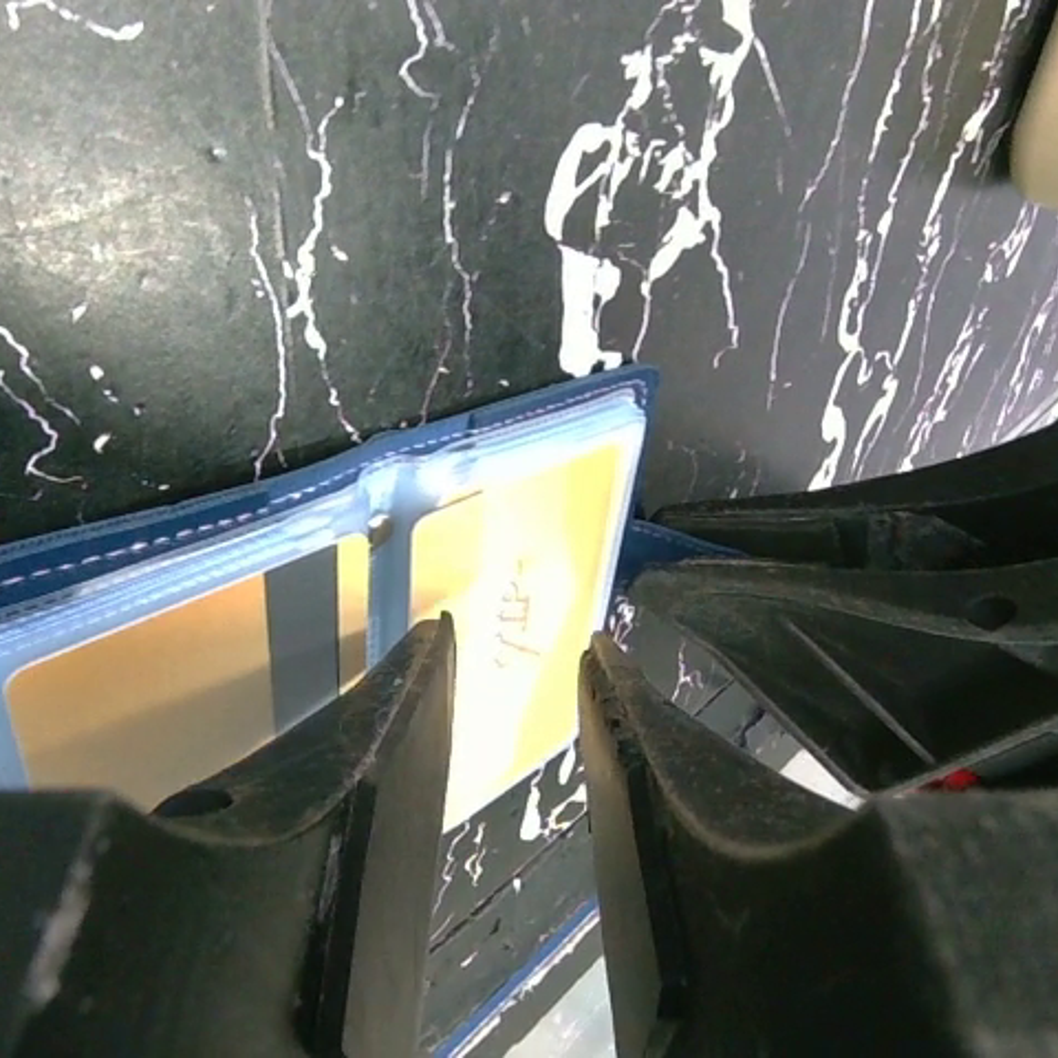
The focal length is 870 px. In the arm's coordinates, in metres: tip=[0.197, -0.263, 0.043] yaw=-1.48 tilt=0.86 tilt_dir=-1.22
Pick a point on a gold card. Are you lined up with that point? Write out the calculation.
Gold card: at (139, 710)
Going straight down, the gripper lands at: (442, 597)
Offset right in the picture ≈ -0.055 m
Offset up in the picture ≈ 0.016 m, ignoring height (the point only appears below the landing spot because of the viewpoint)
Picture right, in the arm's axes = (cos(yaw), sin(yaw)) = (cos(-1.48), sin(-1.48)) = (0.091, -0.996)
Picture up, in the arm's axes = (-sin(yaw), cos(yaw)) = (0.996, 0.091)
Move = offset right × picture right + offset up × picture up = -0.055 × (0.091, -0.996) + 0.016 × (0.996, 0.091) = (0.011, 0.056) m
Target = tip + move = (0.197, -0.263) + (0.011, 0.056) = (0.208, -0.207) m
Length of the move = √(0.011² + 0.056²) = 0.057 m
Lined up (within 0.02 m)? 0.057 ≥ 0.02, so no
